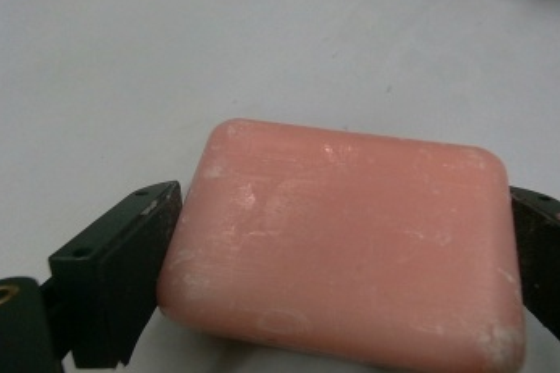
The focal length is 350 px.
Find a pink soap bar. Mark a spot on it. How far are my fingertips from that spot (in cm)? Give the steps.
Where the fingertips would meet: pixel (330, 202), depth ≈ 11.4 cm
Pink soap bar: pixel (341, 255), depth ≈ 7.1 cm
Forward = object depth - fingertip depth = 7.1 - 11.4 = -4.3 cm
Right of the fingertips ≈ -0.1 cm
Down from the fingertips ≈ 0.8 cm
Straight-line distance = √(forward² + right² + down²) = √((-4.3)² + (-0.1)² + 0.8²) = 4.4 cm
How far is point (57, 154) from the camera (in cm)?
12.3
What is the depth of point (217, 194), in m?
0.079
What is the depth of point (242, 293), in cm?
6.9
